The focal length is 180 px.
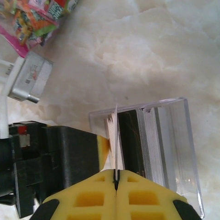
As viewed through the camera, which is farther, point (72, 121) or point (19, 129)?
point (72, 121)

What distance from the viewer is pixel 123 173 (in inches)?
3.29

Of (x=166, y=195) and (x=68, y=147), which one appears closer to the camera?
(x=166, y=195)

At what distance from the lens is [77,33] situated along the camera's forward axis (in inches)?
9.89

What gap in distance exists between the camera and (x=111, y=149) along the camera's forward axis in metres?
0.19

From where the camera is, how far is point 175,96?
0.688 feet

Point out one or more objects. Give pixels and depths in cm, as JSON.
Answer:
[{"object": "tray", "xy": [175, 137], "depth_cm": 20.9}]

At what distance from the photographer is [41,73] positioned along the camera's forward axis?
160 mm

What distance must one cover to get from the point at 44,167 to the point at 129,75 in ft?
0.47

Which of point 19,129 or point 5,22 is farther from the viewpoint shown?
point 5,22

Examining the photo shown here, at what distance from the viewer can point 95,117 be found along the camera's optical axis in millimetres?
242

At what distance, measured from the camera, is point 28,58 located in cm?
15.5

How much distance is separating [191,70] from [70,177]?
0.17 metres

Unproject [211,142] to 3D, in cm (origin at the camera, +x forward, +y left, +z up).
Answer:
(19.7, -11.5, -3.7)

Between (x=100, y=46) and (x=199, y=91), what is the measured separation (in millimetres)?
137

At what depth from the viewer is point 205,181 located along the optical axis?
19.9 centimetres

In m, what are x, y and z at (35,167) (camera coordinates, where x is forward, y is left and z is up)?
(0.135, 0.055, -0.042)

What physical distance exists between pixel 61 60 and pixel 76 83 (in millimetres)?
42
